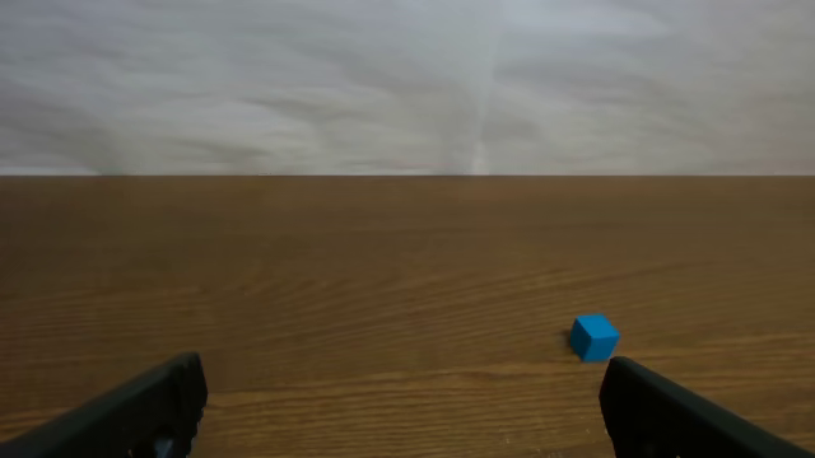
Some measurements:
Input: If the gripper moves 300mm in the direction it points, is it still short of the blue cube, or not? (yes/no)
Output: no
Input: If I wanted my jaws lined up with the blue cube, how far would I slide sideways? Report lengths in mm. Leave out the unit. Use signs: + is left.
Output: -148
